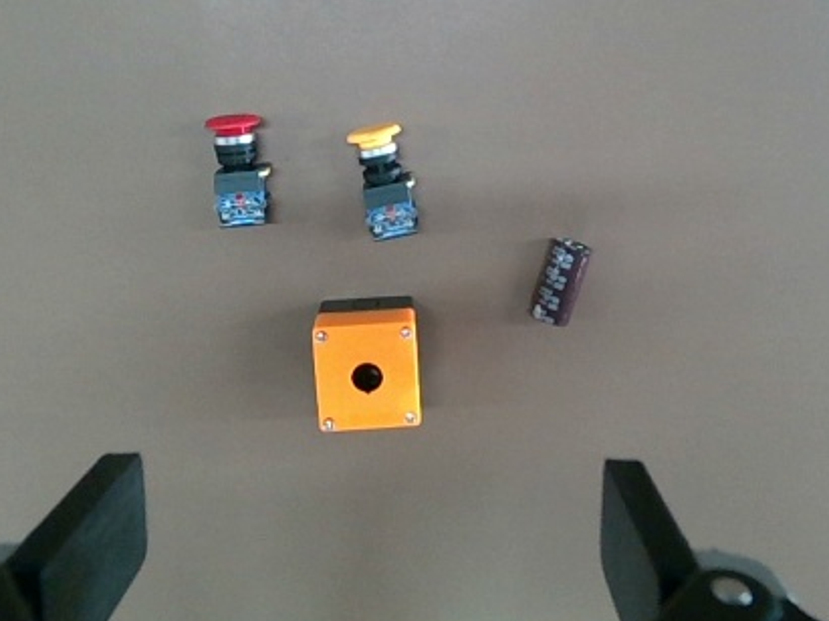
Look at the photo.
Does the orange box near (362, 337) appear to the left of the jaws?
Yes
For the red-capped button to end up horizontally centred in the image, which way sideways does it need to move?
right
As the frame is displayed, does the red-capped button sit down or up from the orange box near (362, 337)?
up
